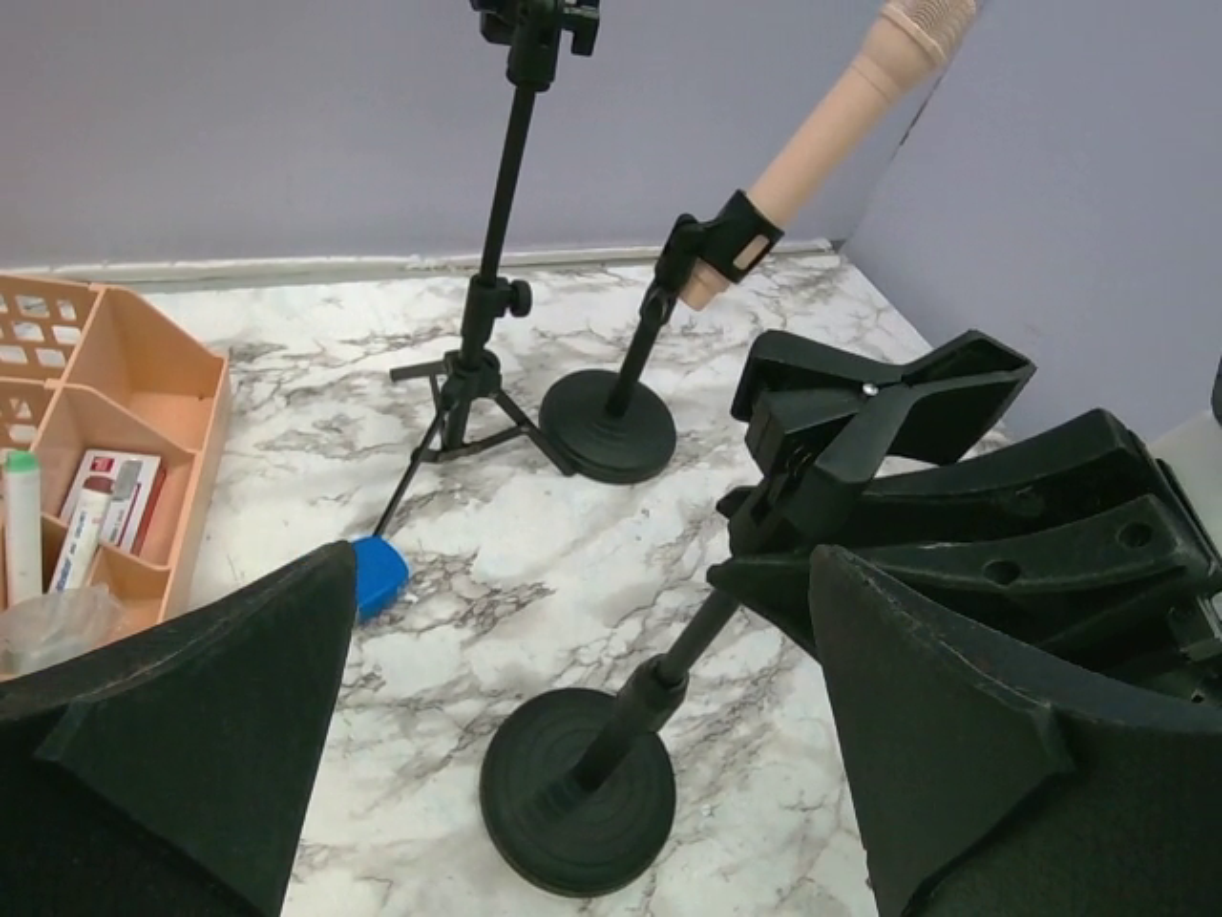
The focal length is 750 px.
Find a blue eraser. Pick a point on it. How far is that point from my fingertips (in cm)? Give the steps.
Where the fingertips would meet: pixel (583, 562), depth ≈ 14.9 cm
Blue eraser: pixel (384, 574), depth ≈ 44.5 cm
Forward = object depth - fingertip depth = 44.5 - 14.9 = 29.6 cm
Right of the fingertips ≈ -13.2 cm
Down from the fingertips ≈ 4.4 cm
Distance = sqrt(forward^2 + right^2 + down^2) = sqrt(29.6^2 + (-13.2)^2 + 4.4^2) = 32.7 cm
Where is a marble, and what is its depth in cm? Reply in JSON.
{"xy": [554, 581], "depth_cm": 50.1}
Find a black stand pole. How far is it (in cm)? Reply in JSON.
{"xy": [531, 27], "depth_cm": 32.0}
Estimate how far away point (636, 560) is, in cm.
53.2
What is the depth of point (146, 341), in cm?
46.6
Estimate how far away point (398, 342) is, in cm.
60.3
